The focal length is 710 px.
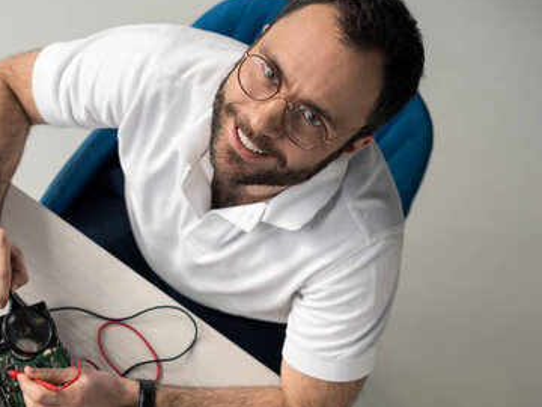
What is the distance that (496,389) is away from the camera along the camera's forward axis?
2.33 meters

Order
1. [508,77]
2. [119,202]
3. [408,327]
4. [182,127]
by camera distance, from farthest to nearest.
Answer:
[508,77], [408,327], [119,202], [182,127]

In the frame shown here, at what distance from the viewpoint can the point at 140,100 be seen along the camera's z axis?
1336 millimetres

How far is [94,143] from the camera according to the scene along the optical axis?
1.53 meters

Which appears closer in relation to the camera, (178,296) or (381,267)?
(381,267)

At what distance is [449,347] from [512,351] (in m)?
0.22

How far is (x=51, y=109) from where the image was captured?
1407mm

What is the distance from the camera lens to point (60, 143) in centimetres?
236

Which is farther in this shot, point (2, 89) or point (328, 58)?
point (2, 89)

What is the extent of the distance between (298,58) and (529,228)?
173 cm

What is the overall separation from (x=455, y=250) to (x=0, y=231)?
175cm

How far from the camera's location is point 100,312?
125 cm

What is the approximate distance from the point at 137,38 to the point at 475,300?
1596 millimetres

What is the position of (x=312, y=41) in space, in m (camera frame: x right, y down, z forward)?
(0.07, -0.26, 1.14)

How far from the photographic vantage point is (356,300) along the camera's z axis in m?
1.25

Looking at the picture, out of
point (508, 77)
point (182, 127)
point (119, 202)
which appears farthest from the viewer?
point (508, 77)

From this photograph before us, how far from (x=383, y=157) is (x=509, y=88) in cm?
163

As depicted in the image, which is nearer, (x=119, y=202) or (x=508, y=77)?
(x=119, y=202)

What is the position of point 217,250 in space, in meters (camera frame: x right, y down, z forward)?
(-0.10, 0.09, 1.37)

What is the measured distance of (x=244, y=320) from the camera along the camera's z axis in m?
1.54

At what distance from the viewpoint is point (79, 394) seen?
3.57 ft

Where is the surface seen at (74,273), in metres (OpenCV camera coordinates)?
(-0.36, 0.13, 1.27)

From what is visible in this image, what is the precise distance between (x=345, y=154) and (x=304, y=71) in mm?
181
